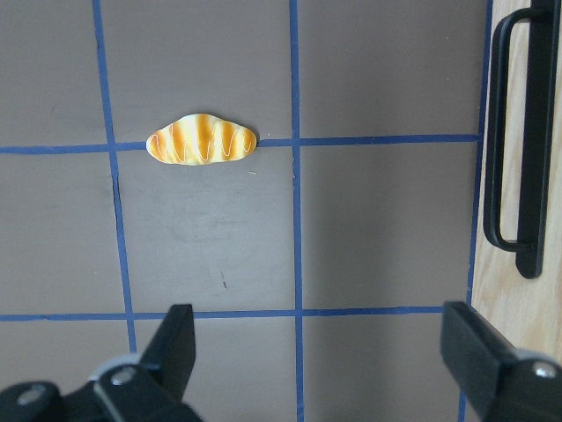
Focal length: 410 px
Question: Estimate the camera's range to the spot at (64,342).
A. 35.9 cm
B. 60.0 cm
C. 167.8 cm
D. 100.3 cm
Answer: B

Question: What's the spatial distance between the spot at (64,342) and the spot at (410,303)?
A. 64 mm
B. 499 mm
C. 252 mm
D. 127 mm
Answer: B

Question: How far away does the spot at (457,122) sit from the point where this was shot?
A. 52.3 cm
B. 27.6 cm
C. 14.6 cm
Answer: A

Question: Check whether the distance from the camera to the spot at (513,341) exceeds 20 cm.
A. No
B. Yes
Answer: B

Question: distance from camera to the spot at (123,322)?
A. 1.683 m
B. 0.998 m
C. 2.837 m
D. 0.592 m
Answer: D

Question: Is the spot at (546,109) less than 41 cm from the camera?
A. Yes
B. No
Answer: A

